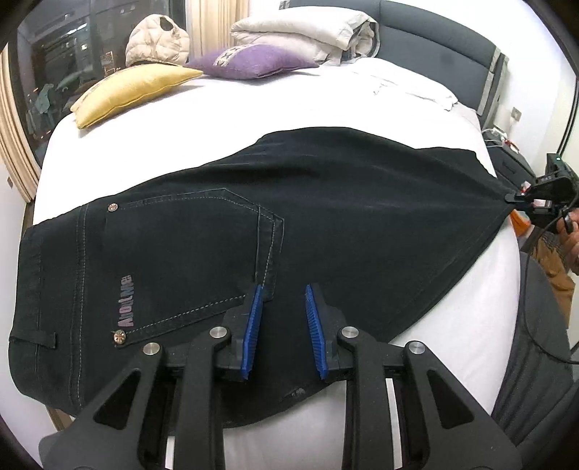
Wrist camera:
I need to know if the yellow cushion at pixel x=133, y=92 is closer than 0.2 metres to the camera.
Nope.
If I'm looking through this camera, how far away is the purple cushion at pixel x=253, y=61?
Approx. 62.0 centimetres.
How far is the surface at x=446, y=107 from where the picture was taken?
Approx. 97.8 centimetres.
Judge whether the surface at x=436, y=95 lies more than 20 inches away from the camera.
Yep.
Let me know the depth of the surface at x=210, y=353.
Approx. 6.3 centimetres.
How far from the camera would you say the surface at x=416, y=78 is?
Approx. 109.1 centimetres.
